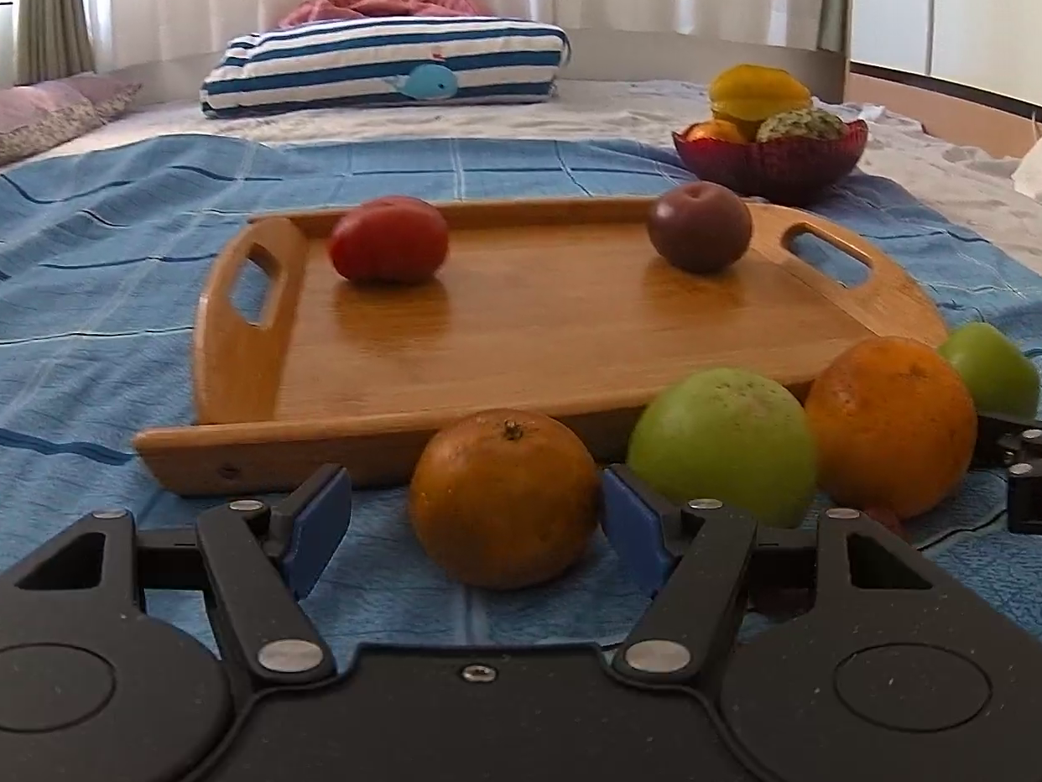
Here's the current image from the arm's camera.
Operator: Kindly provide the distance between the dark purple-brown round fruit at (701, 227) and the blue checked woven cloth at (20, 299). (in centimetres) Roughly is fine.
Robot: 43 centimetres
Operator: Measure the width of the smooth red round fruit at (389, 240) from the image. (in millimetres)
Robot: 64 millimetres
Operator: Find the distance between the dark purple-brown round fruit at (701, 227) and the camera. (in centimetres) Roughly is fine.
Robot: 34 centimetres
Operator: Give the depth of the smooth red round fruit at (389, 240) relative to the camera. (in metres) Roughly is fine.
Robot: 0.32 metres
